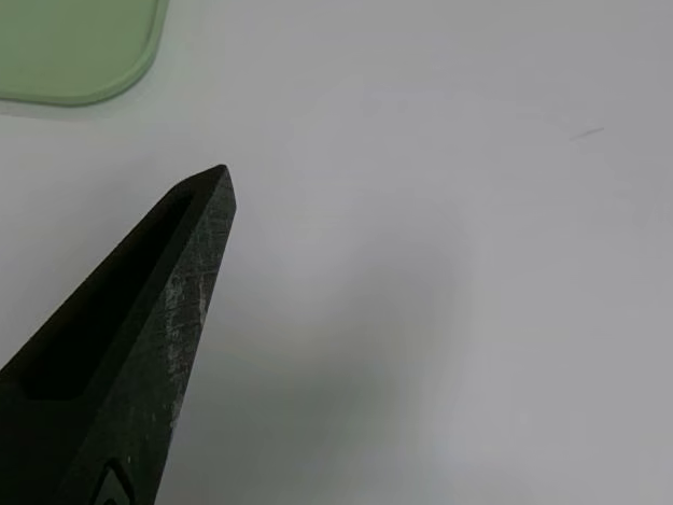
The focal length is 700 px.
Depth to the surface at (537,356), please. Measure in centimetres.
28.3
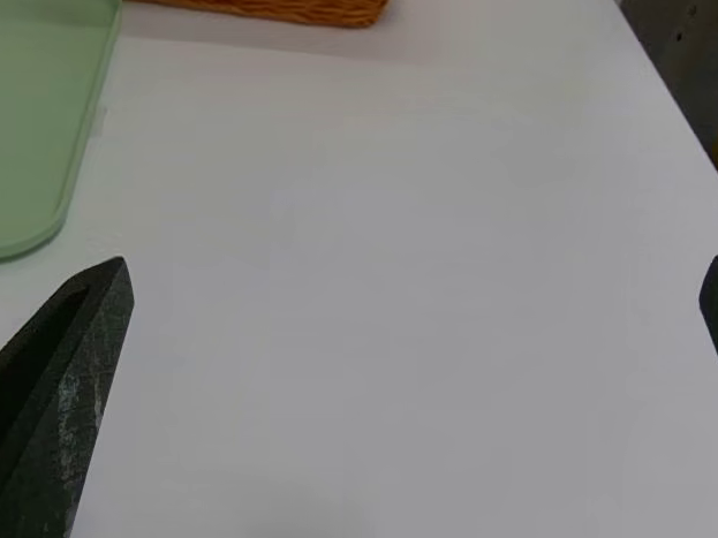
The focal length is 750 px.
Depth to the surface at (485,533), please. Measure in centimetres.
29.9
